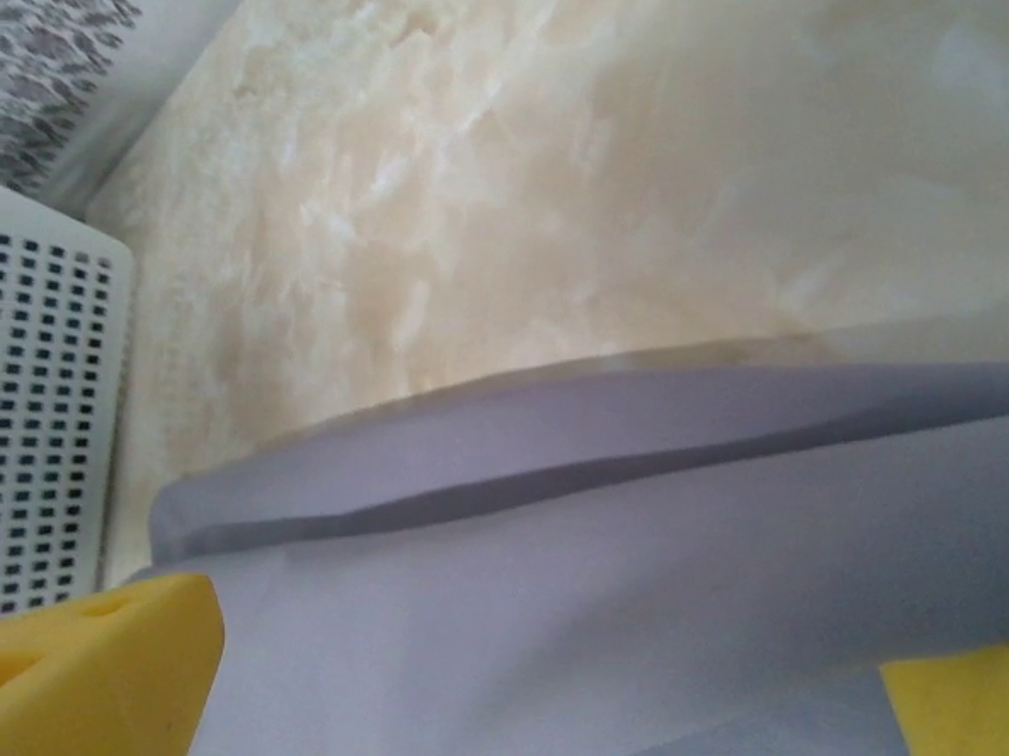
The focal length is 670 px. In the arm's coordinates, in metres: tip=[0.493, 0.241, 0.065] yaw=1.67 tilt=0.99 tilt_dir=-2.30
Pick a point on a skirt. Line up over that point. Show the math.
Skirt: at (647, 569)
Spot straight below the gripper: (716, 579)
Offset right in the image: about -0.016 m
Offset up in the image: about 0.001 m
Image right, in the arm's axes = (cos(yaw), sin(yaw)) = (cos(1.67), sin(1.67)) = (-0.099, 0.995)
Image up, in the arm's axes = (-sin(yaw), cos(yaw)) = (-0.995, -0.099)
Move = offset right * image right + offset up * image up = -0.016 * (-0.099, 0.995) + 0.001 * (-0.995, -0.099) = (0.001, -0.016) m
Target = tip + move = (0.493, 0.241) + (0.001, -0.016) = (0.494, 0.225) m
Distance to move = sqrt(0.001^2 + (-0.016)^2) = 0.016 m
Lined up before the move (within 0.02 m)? 0.016 < 0.02, so yes
